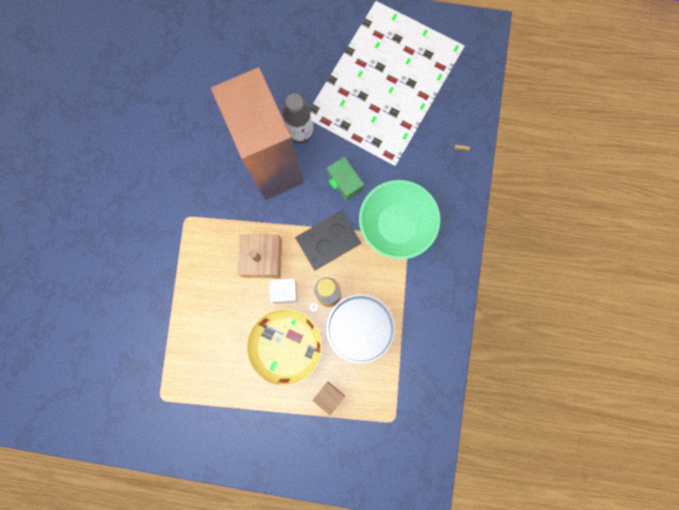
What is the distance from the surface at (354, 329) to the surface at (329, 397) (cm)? 13.6
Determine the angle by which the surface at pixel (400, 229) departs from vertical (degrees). 90
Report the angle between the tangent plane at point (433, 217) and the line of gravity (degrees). 36
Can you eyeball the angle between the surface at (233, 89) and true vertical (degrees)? 90
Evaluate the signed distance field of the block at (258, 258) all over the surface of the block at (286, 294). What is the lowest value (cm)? 1.1
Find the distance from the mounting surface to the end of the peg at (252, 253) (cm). 5.3
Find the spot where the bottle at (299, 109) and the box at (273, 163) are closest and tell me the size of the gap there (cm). 1.3
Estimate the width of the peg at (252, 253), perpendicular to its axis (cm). 1.5
